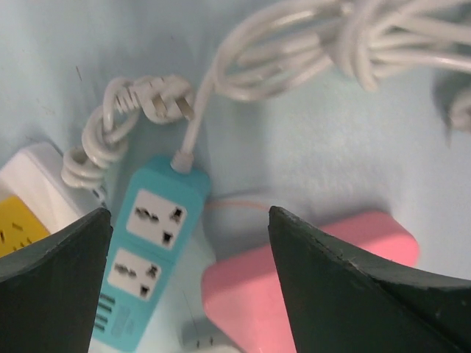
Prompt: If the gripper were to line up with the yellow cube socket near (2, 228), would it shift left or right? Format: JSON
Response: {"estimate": "left"}

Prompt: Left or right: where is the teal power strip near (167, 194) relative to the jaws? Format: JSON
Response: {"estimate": "left"}

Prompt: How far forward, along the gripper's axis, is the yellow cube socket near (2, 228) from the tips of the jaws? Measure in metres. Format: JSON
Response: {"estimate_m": 0.028}

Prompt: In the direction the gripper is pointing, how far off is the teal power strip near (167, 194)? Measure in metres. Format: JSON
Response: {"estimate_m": 0.037}

